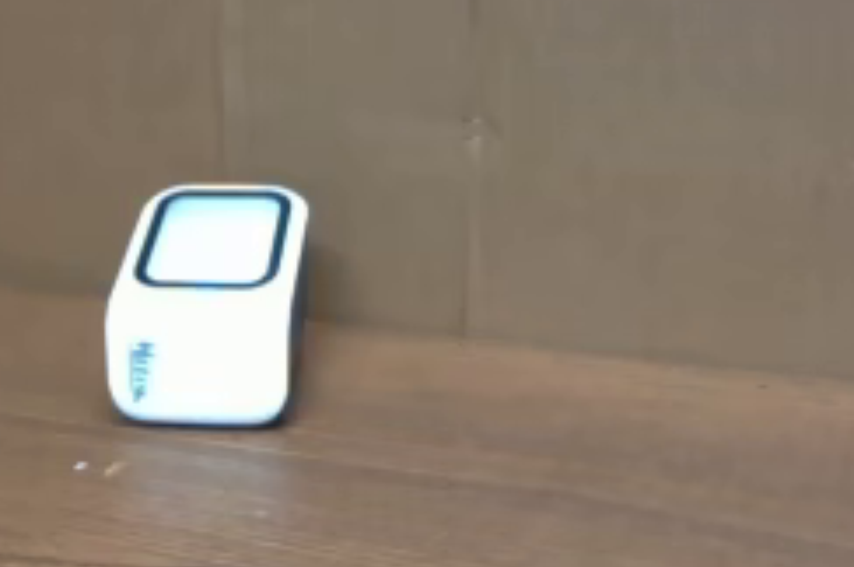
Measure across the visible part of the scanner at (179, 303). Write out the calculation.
Physical size ≈ 9.2 cm
Endpoints: (110, 300), (299, 310)
Size in the image = √((299 - 110)² + (310 - 300)²) = 189 px
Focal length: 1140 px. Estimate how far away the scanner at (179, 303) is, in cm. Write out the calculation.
Depth = focal length × physical size / size in the image = 1140 × 9.2 / 189 = 55.5 cm
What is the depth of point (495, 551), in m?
0.456
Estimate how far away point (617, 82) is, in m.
0.568
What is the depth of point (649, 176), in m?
0.582
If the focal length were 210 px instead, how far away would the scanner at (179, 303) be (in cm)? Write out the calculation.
Depth = focal length × physical size / size in the image = 210 × 9.2 / 189 = 10.2 cm
